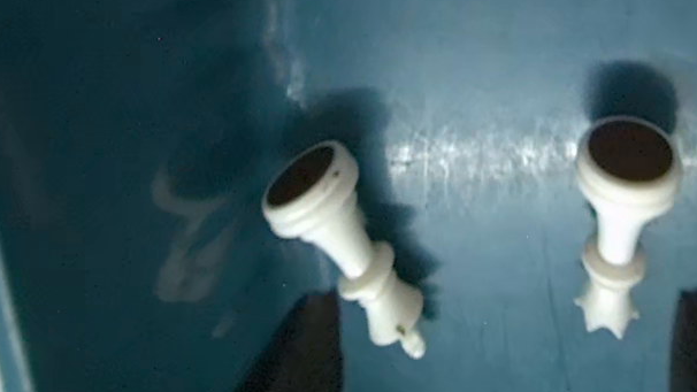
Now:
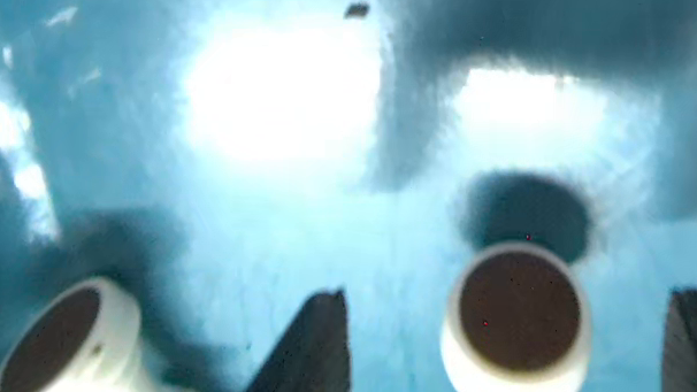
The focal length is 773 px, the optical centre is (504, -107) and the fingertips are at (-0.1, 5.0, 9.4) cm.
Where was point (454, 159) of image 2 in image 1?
[584, 51]
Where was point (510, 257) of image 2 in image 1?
[619, 123]
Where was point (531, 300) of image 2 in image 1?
[639, 142]
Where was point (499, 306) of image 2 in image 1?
[616, 145]
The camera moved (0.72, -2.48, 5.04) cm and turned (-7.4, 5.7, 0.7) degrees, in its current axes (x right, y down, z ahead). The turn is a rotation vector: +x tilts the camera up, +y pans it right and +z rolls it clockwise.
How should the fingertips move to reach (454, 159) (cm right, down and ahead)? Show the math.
In image 1: (584, 51)
Lens distortion: small
With the camera's turn undone = (584, 51) rotated by (7.4, -5.7, -0.7) degrees = (507, -52)
Disparity in y = -52 - 159 = -211 px
Pixels from centre = -52 - (-107) = 55 px
Depth = (focal length · move down - pixels from centre · move ahead) / disparity = (773 · (-2.48) - 55 · 5.04) / (-211) = (-1917.04 - 277.2) / (-211) = -2194.24 / (-211) = 10.4 cm
Right of the camera ≈ -0.7 cm
Down from the camera ≈ 3.3 cm
Offset = (right, down, depth) - fingertips = (-0.7, 3.3, 10.4) - (-0.1, 5.0, 9.4) = (-0.6, -1.7, 1.0) cm
Would the fingertips close on that exact spot? no
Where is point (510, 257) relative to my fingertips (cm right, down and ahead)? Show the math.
In image 1: (619, 123)
Lens distortion: small
With the camera's turn undone = (619, 123) rotated by (7.4, -5.7, -0.7) degrees = (541, 15)
Disparity in y = 15 - 257 = -242 px
Pixels from centre = 15 - (-107) = 122 px
Depth = (focal length · move down - pixels from centre · move ahead) / disparity = (773 · (-2.48) - 122 · 5.04) / (-242) = (-1917.04 - 614.88) / (-242) = -2531.92 / (-242) = 10.5 cm
Right of the camera ≈ 0.1 cm
Down from the camera ≈ 4.6 cm
Offset = (right, down, depth) - fingertips = (0.1, 4.6, 10.5) - (-0.1, 5.0, 9.4) = (0.2, -0.4, 1.1) cm
Would the fingertips close on that exact spot? maybe
